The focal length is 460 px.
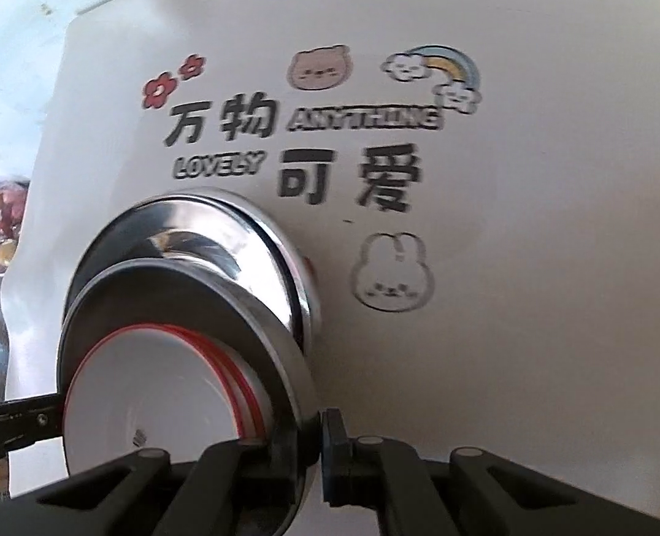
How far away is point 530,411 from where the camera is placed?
195mm

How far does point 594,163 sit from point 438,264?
0.326ft

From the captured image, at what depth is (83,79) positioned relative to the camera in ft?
1.119

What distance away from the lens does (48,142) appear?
0.346 meters

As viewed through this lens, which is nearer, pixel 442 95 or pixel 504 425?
pixel 504 425

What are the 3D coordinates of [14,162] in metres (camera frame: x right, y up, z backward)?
(-0.676, 0.247, -0.797)

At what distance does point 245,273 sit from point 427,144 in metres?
0.117

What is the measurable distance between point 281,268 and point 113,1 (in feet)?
1.124

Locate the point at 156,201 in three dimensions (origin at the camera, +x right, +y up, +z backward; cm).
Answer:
(-9.7, 3.9, -24.4)

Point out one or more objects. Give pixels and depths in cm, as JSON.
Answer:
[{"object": "white bowls", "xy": [154, 383], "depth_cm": 14.1}, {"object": "plate", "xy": [240, 230], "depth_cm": 22.7}]

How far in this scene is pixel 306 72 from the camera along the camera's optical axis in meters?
0.263

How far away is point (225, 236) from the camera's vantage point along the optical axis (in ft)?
0.769

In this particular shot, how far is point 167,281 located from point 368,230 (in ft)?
0.391

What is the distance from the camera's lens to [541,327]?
200mm

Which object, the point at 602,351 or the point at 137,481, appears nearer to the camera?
the point at 137,481

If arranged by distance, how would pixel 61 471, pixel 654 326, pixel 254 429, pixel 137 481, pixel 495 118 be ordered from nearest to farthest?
pixel 137 481 < pixel 254 429 < pixel 654 326 < pixel 495 118 < pixel 61 471

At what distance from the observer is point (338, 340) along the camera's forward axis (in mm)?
232

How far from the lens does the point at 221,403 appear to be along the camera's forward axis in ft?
0.429
